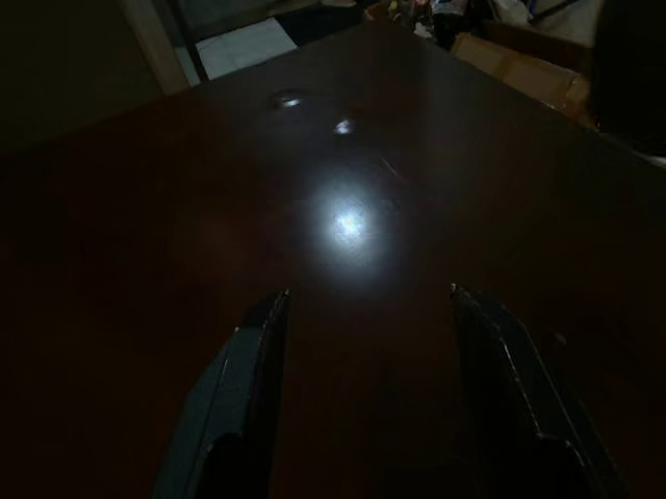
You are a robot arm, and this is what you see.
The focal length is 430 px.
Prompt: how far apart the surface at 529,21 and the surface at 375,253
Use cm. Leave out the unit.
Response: 121.8

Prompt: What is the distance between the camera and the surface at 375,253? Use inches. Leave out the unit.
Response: 11.0

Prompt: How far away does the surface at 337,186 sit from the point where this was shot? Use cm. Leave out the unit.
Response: 33.5

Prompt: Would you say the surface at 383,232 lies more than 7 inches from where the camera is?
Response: Yes.

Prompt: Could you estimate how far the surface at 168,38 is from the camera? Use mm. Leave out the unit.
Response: 847

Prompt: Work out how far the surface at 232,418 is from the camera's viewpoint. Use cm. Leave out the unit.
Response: 6.7

